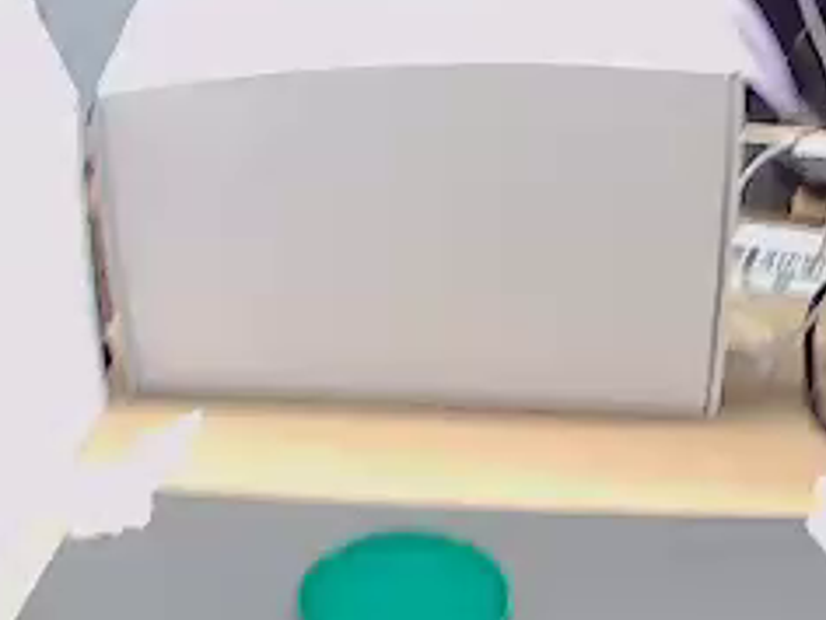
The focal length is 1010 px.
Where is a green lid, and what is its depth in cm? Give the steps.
Pixel: (397, 600)
Opposite edges: (299, 604), (509, 604)
Size in the image = 509 − 299 = 210 px
Real size ≈ 8.5 cm
Distance from the camera = focal length × real size ÷ size in the image = 1010 × 8.5 ÷ 210 = 40.9 cm
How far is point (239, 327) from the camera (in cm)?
52.1
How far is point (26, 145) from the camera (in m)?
0.403
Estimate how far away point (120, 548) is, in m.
0.416
